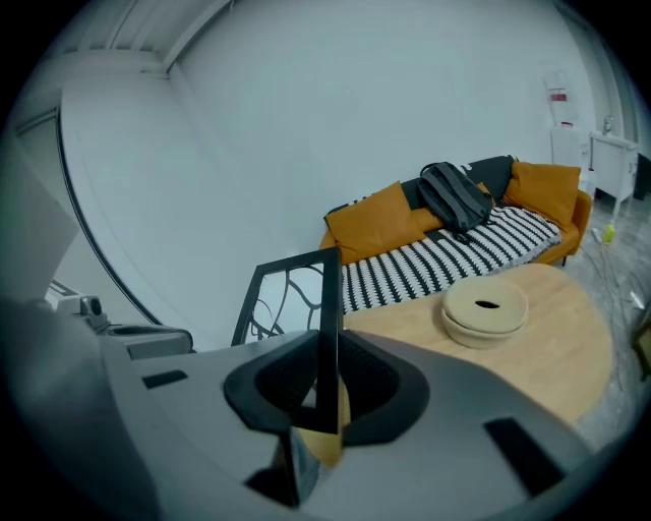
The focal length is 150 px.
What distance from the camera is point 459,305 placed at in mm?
303

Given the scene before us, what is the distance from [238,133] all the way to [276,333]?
1407 mm

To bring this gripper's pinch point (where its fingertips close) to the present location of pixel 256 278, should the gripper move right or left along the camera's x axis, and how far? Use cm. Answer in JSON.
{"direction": "left", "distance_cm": 7.4}

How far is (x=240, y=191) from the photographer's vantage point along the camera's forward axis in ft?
3.776

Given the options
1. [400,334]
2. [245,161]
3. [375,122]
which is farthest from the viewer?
[245,161]

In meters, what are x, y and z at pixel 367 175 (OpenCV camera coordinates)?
(0.267, -0.561, 0.948)

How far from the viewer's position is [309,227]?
126.2 centimetres

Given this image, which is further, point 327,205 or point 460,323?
point 327,205

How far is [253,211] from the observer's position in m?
1.245

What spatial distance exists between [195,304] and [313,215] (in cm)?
103.1

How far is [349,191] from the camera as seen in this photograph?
103.7cm

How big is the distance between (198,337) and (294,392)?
3.412 feet

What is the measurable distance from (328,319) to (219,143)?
154.7 cm

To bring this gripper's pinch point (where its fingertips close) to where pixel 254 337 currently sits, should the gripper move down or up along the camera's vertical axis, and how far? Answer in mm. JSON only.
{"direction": "down", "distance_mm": 25}

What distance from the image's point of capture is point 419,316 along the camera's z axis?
425 millimetres

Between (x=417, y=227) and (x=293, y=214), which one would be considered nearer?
(x=417, y=227)

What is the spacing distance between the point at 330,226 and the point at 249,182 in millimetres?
767

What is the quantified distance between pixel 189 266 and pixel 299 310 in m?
1.040

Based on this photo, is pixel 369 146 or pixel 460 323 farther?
pixel 369 146

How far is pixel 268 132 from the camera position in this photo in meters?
0.864

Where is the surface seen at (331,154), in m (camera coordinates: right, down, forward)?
(0.018, -0.695, 0.908)

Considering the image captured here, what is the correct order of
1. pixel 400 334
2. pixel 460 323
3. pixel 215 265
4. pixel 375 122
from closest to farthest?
pixel 460 323, pixel 400 334, pixel 375 122, pixel 215 265

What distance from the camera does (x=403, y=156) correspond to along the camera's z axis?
0.831 m

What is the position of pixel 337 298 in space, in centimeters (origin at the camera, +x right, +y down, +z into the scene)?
(0.7, 3.4, 12.6)

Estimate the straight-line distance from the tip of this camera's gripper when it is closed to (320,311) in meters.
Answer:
0.020

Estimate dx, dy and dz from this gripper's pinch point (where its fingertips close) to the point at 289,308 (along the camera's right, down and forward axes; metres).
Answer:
(-0.029, -0.006, 0.030)

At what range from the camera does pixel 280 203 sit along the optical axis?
1.172 m
